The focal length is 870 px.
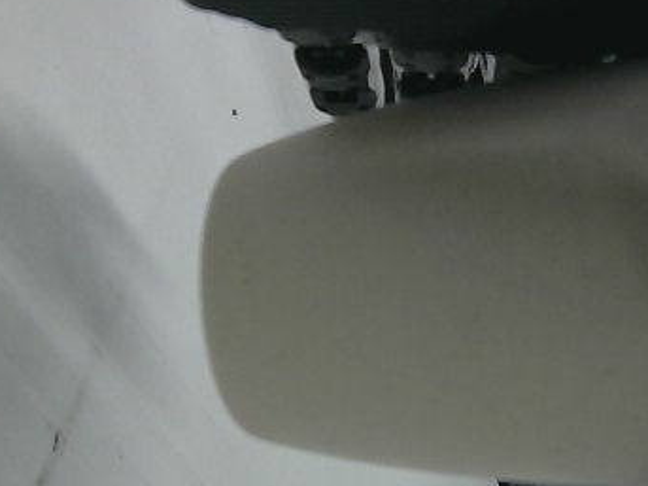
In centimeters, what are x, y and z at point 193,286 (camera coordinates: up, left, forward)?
(-1.9, 5.5, 38.1)

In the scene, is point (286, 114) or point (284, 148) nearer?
point (284, 148)

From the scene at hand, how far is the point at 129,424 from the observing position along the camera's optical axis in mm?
320

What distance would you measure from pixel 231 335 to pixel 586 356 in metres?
0.06

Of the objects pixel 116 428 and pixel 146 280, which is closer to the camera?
pixel 116 428

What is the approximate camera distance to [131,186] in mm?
348

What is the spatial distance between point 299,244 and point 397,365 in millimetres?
23

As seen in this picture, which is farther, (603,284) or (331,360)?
(331,360)

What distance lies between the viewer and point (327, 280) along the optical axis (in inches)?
4.91

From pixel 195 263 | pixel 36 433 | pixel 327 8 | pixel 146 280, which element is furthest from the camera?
pixel 195 263

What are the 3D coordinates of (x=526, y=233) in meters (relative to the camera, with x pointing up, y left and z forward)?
(0.001, -0.025, 0.107)

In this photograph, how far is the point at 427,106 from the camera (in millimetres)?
127

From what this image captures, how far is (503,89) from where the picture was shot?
0.12 meters

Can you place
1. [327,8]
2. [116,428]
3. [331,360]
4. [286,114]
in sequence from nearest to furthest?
[327,8] → [331,360] → [116,428] → [286,114]

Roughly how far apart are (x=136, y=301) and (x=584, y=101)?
0.26 metres

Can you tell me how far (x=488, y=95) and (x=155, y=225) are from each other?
10.09 inches

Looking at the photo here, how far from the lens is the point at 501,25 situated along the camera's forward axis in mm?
88

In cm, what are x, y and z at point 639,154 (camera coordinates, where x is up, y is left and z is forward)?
(1.1, -3.7, 10.1)

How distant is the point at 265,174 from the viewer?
0.450 feet

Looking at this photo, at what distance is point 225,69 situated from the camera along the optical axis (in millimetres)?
450

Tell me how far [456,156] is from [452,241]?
0.01 m

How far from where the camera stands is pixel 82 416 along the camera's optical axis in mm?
296

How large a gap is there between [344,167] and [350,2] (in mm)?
41
